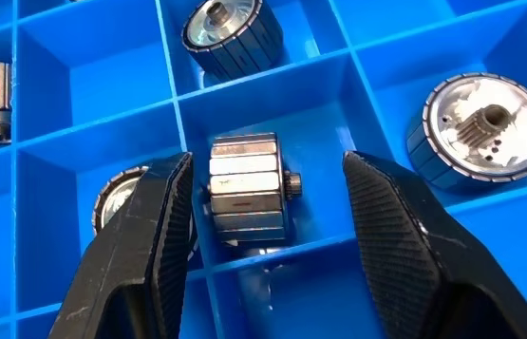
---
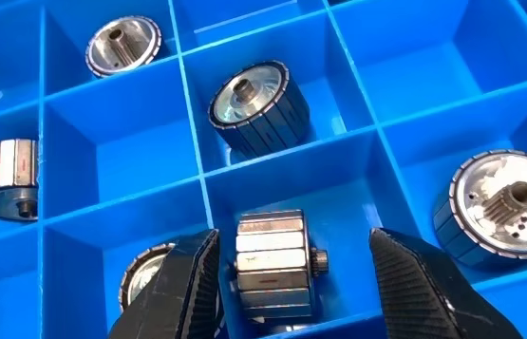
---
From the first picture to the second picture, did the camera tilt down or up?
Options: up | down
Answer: up
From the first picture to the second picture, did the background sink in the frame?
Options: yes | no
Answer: yes
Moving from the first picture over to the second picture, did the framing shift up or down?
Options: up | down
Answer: up
